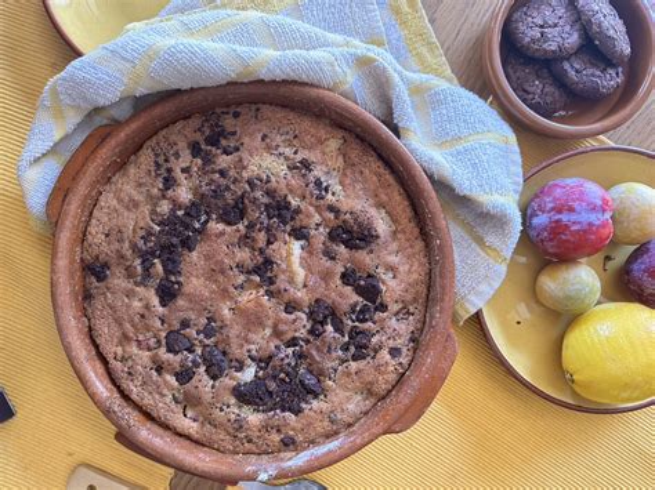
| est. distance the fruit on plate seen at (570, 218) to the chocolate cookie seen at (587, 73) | 109 mm |
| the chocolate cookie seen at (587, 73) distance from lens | 848 mm |
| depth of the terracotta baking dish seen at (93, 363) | 772 mm |
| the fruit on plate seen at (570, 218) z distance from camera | 824 mm |
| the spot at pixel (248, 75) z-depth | 773 mm |
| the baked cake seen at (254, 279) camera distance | 777 mm |
